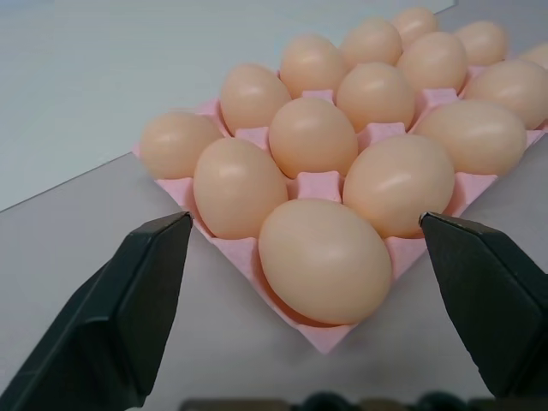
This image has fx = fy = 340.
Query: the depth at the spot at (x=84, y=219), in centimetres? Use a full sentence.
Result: The spot at (x=84, y=219) has a depth from the camera of 17.5 cm.
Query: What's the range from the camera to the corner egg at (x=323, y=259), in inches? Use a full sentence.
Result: The z-distance from the camera to the corner egg at (x=323, y=259) is 4.0 in.
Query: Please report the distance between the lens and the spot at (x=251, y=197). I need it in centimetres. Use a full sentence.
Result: The distance from the camera to the spot at (x=251, y=197) is 13.2 cm.
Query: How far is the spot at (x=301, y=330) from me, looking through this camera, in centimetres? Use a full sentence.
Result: The spot at (x=301, y=330) appears at a camera distance of 10.8 cm.
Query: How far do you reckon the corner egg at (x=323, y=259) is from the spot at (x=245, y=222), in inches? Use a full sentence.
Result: A straight line from the corner egg at (x=323, y=259) to the spot at (x=245, y=222) would be 1.6 in long.
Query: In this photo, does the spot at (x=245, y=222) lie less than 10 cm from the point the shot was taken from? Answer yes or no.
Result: No.
